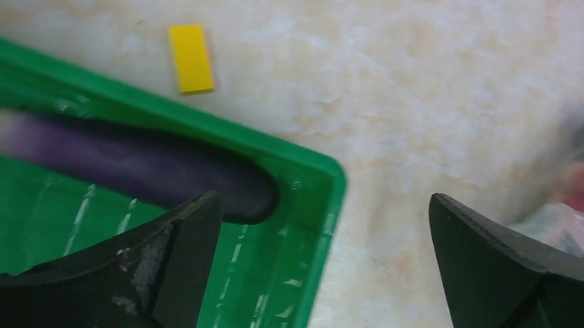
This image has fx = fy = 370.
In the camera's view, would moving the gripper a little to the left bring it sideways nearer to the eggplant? yes
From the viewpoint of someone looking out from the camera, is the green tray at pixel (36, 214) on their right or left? left
